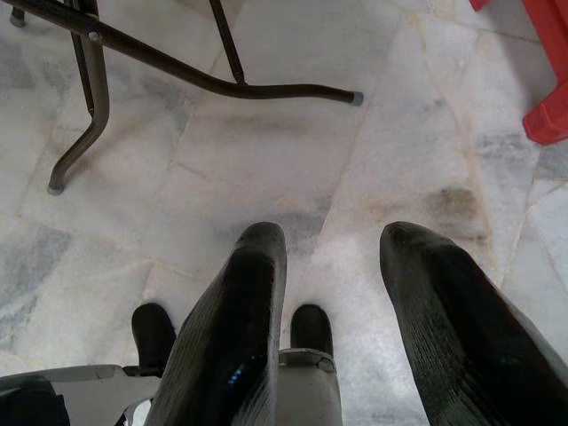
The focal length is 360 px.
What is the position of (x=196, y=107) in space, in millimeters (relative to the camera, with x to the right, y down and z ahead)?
(-179, -209, 725)

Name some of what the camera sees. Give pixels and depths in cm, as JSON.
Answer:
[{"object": "red stool", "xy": [546, 116], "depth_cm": 61.2}, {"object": "pale tiled floor", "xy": [399, 133], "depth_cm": 68.2}, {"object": "black metal table leg", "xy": [178, 67], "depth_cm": 48.0}]

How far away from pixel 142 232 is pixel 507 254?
67.3 centimetres

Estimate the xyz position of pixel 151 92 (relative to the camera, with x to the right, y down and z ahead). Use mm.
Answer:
(-277, -246, 740)

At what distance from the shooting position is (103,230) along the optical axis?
2.298 ft

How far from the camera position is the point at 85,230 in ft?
2.31

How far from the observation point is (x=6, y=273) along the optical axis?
707 mm

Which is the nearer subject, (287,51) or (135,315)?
(135,315)

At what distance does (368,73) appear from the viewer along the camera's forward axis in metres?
0.71

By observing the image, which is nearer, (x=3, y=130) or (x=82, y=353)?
(x=82, y=353)

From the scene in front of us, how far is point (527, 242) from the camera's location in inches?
24.98

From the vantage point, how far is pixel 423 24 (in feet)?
2.35

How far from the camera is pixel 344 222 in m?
0.66

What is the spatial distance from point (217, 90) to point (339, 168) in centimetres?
26.9

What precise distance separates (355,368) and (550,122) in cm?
53.6

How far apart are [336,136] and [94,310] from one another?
1.859 ft

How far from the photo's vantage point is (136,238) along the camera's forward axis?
69.1 centimetres
